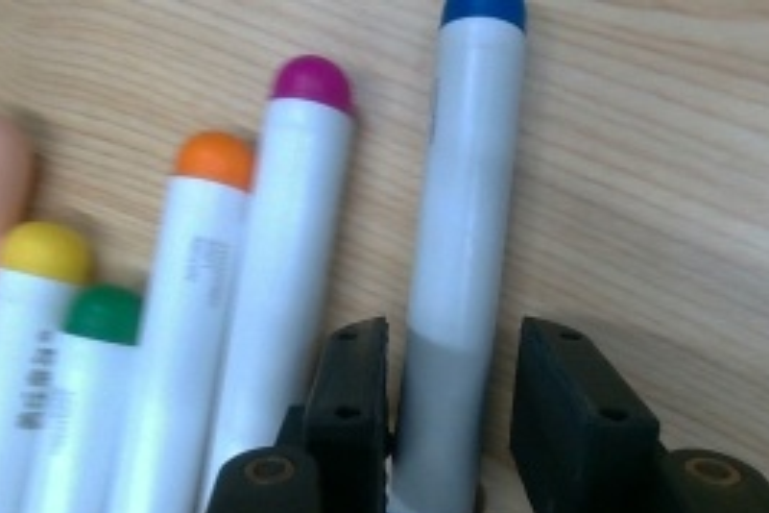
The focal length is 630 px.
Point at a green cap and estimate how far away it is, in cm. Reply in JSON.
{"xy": [105, 309], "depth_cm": 10.9}
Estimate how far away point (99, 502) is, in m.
0.109
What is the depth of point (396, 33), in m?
0.116
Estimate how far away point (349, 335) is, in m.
0.107
